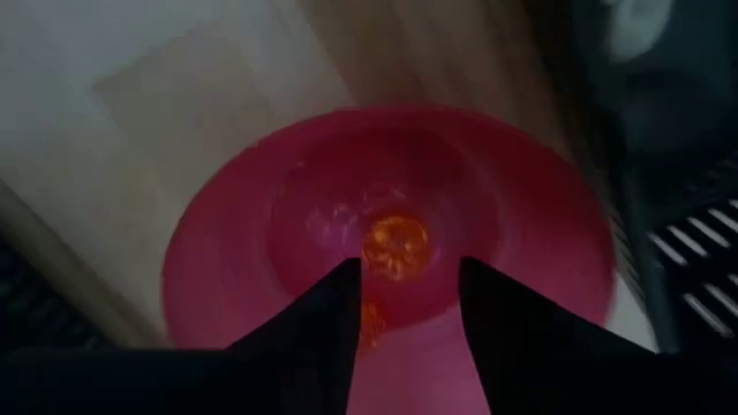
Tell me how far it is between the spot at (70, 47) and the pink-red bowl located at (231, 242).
About 74 mm
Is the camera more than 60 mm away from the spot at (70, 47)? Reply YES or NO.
YES
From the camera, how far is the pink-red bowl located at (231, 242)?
About 136 mm
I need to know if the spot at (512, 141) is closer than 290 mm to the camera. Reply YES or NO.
YES
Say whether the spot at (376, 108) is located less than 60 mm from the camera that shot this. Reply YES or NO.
NO
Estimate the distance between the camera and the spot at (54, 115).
About 115 mm
